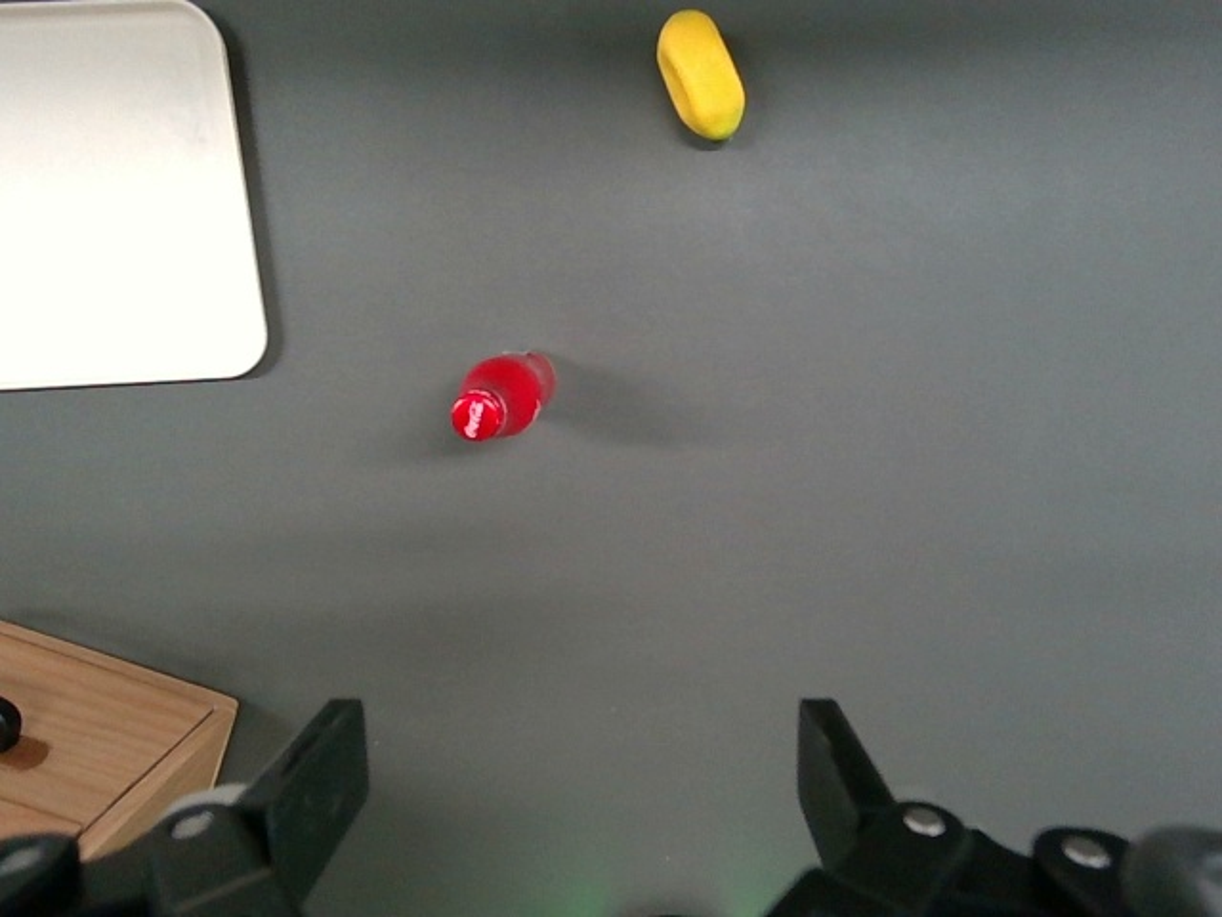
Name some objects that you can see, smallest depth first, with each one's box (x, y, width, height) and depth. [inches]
red bottle: [451, 353, 105, 88]; 17.0 in
yellow mango: [657, 10, 88, 131]; 18.7 in
wooden box: [0, 623, 237, 235]; 21.4 in
white tray: [0, 0, 267, 390]; 22.1 in

